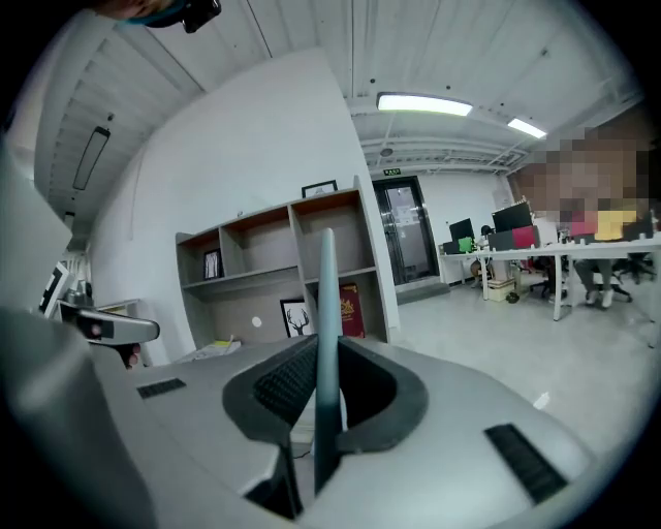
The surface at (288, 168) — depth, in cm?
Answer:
Somewhere near 65.1 cm.
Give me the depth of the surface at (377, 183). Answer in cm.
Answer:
The surface at (377, 183) sits about 324.9 cm away.
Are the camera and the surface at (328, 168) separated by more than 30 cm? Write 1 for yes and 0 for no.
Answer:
1
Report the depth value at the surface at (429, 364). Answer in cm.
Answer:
About 6.1 cm from the camera.
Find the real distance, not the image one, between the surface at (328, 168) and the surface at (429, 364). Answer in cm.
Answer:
approx 74.4 cm
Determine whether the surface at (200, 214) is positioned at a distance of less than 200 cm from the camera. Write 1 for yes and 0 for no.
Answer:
1
